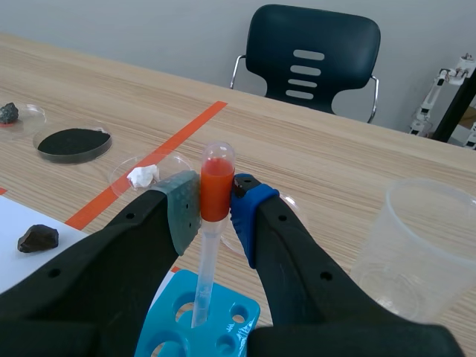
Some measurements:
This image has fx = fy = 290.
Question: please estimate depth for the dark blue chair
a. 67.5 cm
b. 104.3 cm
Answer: b

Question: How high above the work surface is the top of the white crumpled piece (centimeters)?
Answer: 1.5 cm

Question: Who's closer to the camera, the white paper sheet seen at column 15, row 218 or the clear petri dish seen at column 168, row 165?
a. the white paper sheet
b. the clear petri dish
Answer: a

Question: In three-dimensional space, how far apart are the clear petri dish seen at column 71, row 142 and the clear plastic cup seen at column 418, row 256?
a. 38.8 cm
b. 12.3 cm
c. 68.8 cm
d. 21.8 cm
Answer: a

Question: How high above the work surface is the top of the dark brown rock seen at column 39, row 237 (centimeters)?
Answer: 1.9 cm

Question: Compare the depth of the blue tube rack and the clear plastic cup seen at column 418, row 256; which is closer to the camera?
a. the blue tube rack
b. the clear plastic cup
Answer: a

